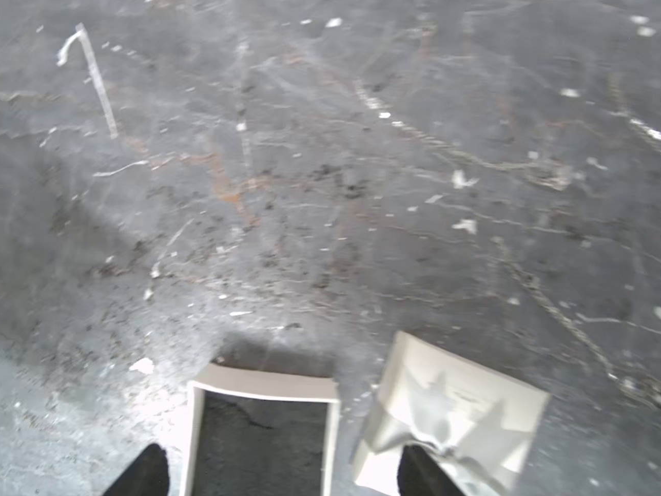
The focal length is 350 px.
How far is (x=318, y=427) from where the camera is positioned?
7.46 inches

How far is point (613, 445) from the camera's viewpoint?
7.96 inches

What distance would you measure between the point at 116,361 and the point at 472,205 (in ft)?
0.718

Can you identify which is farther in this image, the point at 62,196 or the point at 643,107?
the point at 643,107

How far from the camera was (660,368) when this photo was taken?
0.207 m

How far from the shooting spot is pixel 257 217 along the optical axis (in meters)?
0.195

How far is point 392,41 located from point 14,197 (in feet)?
0.782

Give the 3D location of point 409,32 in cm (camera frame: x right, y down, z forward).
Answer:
(4.4, -11.5, 21.1)

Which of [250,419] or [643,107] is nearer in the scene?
[250,419]

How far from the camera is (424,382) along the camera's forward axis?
0.176 metres

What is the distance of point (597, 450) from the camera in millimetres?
201

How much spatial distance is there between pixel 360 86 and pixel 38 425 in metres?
0.261

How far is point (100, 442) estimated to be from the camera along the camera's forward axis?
0.583 ft

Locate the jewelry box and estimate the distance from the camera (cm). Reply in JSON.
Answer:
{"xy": [197, 451], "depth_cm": 18.2}

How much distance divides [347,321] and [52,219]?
182 millimetres

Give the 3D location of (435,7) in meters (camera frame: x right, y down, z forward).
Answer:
(0.059, -0.129, 0.213)

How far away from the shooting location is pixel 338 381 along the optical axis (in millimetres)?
193
